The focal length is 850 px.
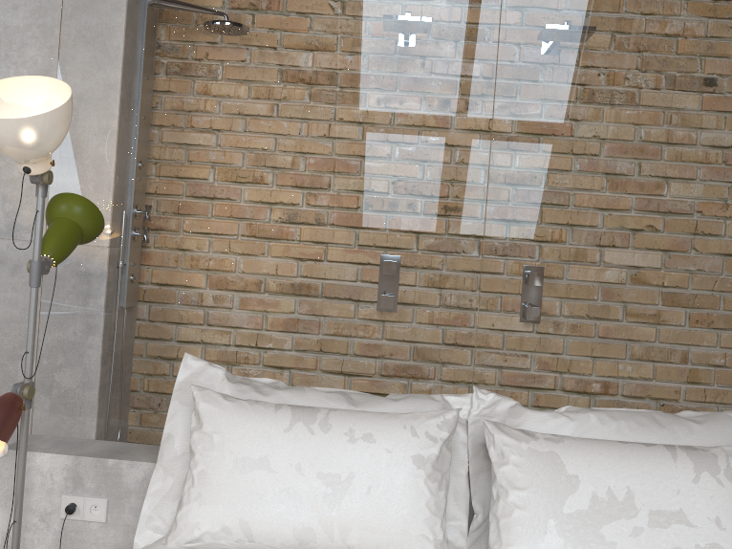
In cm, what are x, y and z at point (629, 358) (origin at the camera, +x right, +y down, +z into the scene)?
(82, 26, 267)

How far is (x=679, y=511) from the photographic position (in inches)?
82.3

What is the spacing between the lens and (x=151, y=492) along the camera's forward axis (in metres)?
2.30

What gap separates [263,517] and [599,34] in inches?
68.9

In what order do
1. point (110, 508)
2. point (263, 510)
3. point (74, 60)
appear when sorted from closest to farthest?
point (263, 510)
point (110, 508)
point (74, 60)

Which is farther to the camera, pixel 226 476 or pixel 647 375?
pixel 647 375

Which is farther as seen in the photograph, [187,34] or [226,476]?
[187,34]

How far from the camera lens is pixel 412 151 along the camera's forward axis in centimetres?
267

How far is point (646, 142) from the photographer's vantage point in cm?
264

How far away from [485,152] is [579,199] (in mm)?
326

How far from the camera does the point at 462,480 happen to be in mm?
2362

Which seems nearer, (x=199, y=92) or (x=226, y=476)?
(x=226, y=476)

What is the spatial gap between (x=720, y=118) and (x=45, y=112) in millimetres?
2010

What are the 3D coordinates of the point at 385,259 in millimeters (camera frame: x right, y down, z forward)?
(61, -47, 2685)

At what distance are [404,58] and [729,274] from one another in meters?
1.21

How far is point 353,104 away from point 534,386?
1056 mm

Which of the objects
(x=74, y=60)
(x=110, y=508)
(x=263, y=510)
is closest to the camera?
(x=263, y=510)

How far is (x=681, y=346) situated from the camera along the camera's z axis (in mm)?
2661

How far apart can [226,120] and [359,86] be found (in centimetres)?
44

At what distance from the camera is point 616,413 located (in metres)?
2.40

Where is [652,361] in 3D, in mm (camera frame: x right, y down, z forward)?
(887, 267, 2665)

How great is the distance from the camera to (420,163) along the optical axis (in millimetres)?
2670

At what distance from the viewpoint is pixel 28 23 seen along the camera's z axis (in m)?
3.34
